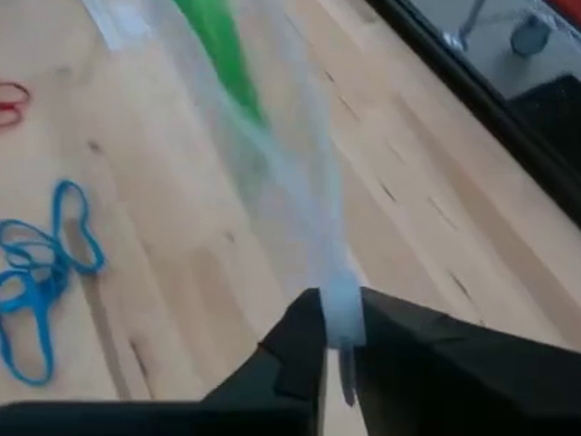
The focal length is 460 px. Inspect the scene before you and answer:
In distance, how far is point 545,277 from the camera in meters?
0.337

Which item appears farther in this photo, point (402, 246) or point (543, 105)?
point (543, 105)

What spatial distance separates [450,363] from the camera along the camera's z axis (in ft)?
0.216

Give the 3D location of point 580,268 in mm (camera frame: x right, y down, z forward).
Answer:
(220, 39, 345)

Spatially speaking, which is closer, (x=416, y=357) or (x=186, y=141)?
(x=416, y=357)

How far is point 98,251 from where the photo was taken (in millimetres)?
304

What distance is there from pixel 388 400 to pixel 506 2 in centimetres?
163.3

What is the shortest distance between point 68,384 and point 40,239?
103mm

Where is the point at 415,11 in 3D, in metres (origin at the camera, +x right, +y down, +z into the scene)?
(0.128, -0.211, 0.473)

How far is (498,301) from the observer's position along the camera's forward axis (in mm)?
322

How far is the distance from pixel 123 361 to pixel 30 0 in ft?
1.234

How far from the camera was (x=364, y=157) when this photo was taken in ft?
1.248

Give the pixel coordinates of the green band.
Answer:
(209,34)

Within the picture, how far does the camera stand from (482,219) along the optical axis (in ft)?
1.180

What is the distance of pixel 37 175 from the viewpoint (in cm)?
33.4

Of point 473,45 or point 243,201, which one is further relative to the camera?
point 473,45

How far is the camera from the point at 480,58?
5.457ft

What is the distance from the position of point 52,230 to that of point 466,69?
381 mm
